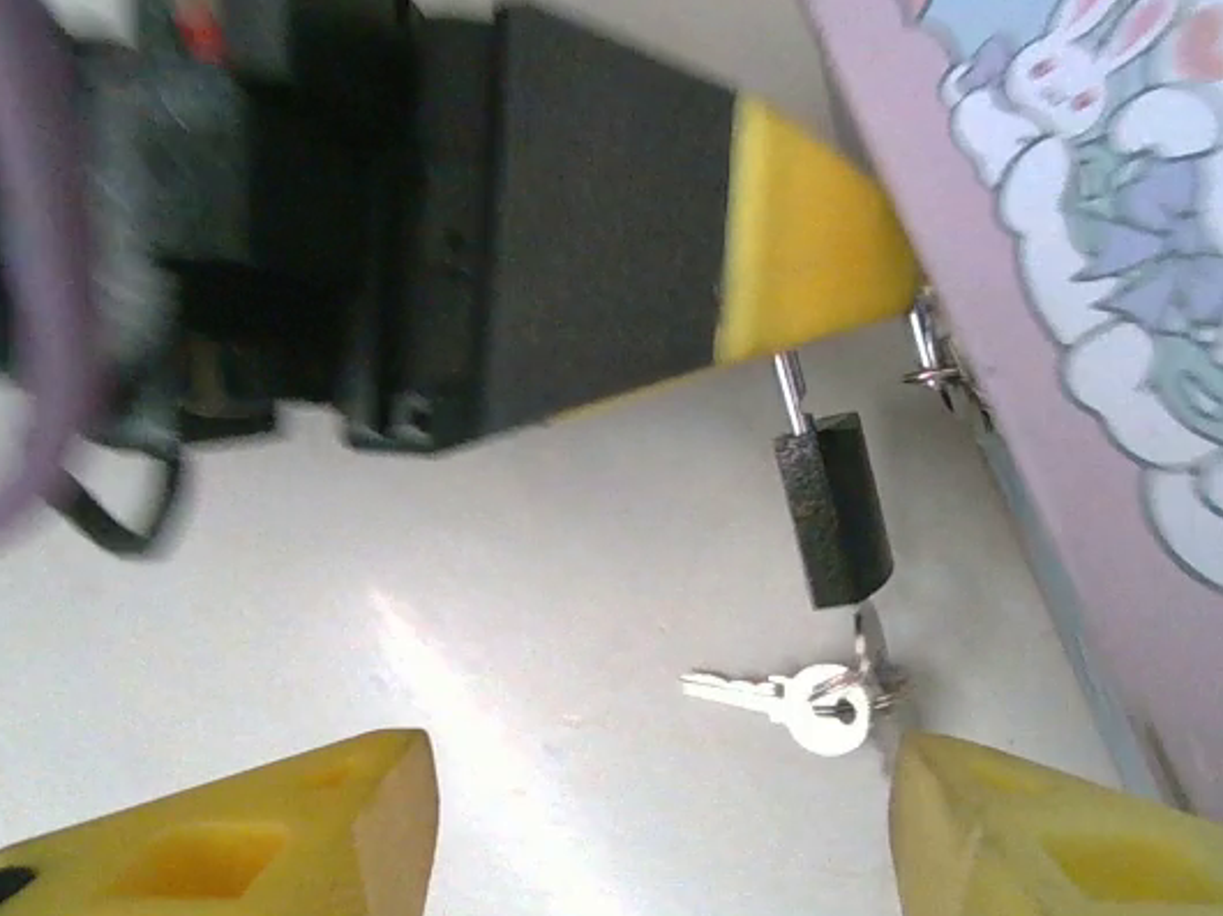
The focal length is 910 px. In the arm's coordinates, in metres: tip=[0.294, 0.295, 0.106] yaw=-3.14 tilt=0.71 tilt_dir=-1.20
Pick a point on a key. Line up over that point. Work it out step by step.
Key: at (792, 697)
Going straight down, the gripper lands at: (801, 702)
Offset right in the image ≈ -0.001 m
Offset up in the image ≈ 0.001 m
Image right, in the arm's axes = (cos(yaw), sin(yaw)) = (cos(-3.14), sin(-3.14)) = (-1.000, -0.002)
Image up, in the arm's axes = (-sin(yaw), cos(yaw)) = (0.002, -1.000)
Move = offset right × image right + offset up × image up = -0.001 × (-1.000, -0.002) + 0.001 × (0.002, -1.000) = (0.001, -0.001) m
Goal = tip + move = (0.294, 0.295) + (0.001, -0.001) = (0.295, 0.294) m
Length of the move = √(0.001² + (-0.001)²) = 0.001 m
Lined up before moving (within 0.02 m)? 0.001 < 0.02, so yes
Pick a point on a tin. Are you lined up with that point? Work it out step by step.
Tin: at (1210, 361)
Going straight down, the gripper lands at: (801, 702)
Offset right in the image ≈ 0.058 m
Offset up in the image ≈ 0.044 m
Image right, in the arm's axes = (cos(yaw), sin(yaw)) = (cos(-3.14), sin(-3.14)) = (-1.000, -0.002)
Image up, in the arm's axes = (-sin(yaw), cos(yaw)) = (0.002, -1.000)
Move = offset right × image right + offset up × image up = 0.058 × (-1.000, -0.002) + 0.044 × (0.002, -1.000) = (-0.058, -0.044) m
Goal = tip + move = (0.294, 0.295) + (-0.058, -0.044) = (0.236, 0.251) m
Length of the move = √((-0.058)² + (-0.044)²) = 0.073 m
Lined up (within 0.02 m)? 0.073 ≥ 0.02, so no
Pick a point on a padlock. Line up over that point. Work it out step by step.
Padlock: at (834, 508)
Going straight down, the gripper lands at: (801, 702)
Offset right in the image ≈ 0.012 m
Offset up in the image ≈ 0.034 m
Image right, in the arm's axes = (cos(yaw), sin(yaw)) = (cos(-3.14), sin(-3.14)) = (-1.000, -0.002)
Image up, in the arm's axes = (-sin(yaw), cos(yaw)) = (0.002, -1.000)
Move = offset right × image right + offset up × image up = 0.012 × (-1.000, -0.002) + 0.034 × (0.002, -1.000) = (-0.012, -0.034) m
Goal = tip + move = (0.294, 0.295) + (-0.012, -0.034) = (0.282, 0.261) m
Length of the move = √((-0.012)² + (-0.034)²) = 0.036 m
Lined up before moving (within 0.02 m)? 0.036 ≥ 0.02, so no
